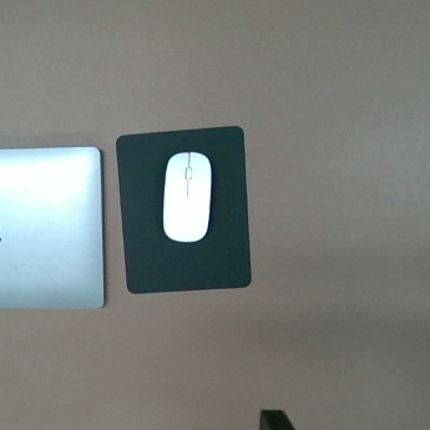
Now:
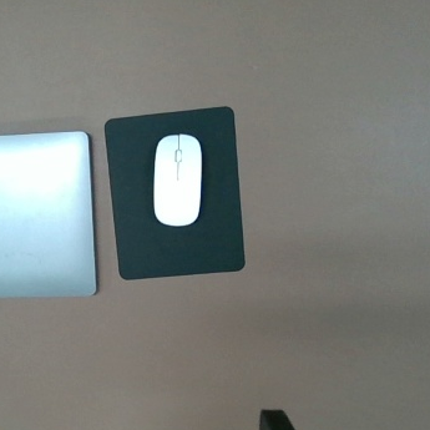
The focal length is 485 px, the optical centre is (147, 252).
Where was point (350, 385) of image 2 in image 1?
[353, 403]
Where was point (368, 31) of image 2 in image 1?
[376, 57]
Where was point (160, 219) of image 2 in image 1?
[169, 235]
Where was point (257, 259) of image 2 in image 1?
[263, 276]
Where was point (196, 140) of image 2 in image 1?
[206, 158]
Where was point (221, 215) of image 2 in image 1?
[229, 232]
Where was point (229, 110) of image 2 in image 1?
[239, 129]
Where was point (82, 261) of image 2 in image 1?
[91, 274]
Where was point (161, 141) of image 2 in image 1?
[171, 158]
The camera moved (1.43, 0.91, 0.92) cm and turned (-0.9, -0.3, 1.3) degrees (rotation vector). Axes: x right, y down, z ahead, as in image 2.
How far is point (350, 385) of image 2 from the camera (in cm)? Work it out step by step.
In image 1: (353, 403)
Lens distortion: small
Corrected for the turn = (353, 403) rotated by (0.9, 0.3, -1.3) degrees = (358, 390)
Parallax in x = 358 - 350 = 8 px, too small to triangulate
Depth ≈ 63.8 cm
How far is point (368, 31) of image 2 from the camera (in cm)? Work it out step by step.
In image 1: (376, 57)
Lens distortion: small
Corrected for the turn = (376, 57) rotated by (0.9, 0.3, -1.3) degrees = (376, 42)
Parallax in y = 42 - 31 = 11 px
Pixels from centre = 42 - 252 = -210 px
Depth = (focal length × move down - pixels from centre × move ahead) / parallax = (485 × 0.91 - (-210) × 0.92) / 11 = (441.35 - (-193.2)) / 11 = 634.55 / 11 = 57.7 cm
